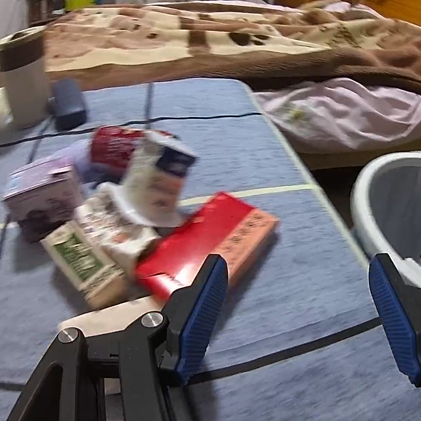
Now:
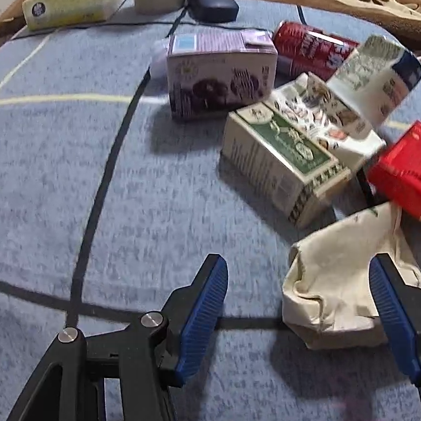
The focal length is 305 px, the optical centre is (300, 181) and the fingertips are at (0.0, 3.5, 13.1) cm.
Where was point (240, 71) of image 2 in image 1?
[50, 199]
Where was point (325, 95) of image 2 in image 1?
[114, 202]
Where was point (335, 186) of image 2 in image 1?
[108, 286]
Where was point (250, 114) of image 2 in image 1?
[56, 236]
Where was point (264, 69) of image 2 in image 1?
[66, 193]
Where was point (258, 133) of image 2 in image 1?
[58, 253]
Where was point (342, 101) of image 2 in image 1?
[122, 206]
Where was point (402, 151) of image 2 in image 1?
[175, 239]
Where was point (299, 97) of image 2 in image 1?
[101, 206]
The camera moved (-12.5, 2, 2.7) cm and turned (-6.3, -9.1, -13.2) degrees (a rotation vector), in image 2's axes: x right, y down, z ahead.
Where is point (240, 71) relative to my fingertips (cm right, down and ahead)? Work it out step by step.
Same point in image 1: (50, 199)
Lens distortion: too large to triangulate
Depth: about 18.0 cm
Right of the camera: about -3.8 cm
Down from the camera: about -6.9 cm
Offset = (right, down, depth) - fingertips = (-3.8, -6.9, 18.0) - (0.0, 3.5, 13.1) = (-3.8, -10.4, 4.9) cm
Between the fingers? no
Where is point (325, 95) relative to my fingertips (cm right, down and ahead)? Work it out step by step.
Same point in image 1: (114, 202)
Lens distortion: too large to triangulate
Depth: about 19.8 cm
Right of the camera = (x - centre x) * depth / focal length = (325 - 300) * 19.8 / 305 = 1.6 cm
Down from the camera = (y - centre y) * depth / focal length = (95 - 181) * 19.8 / 305 = -5.6 cm
Offset = (right, down, depth) - fingertips = (1.6, -5.6, 19.8) - (0.0, 3.5, 13.1) = (1.6, -9.1, 6.7) cm
Between the fingers? no
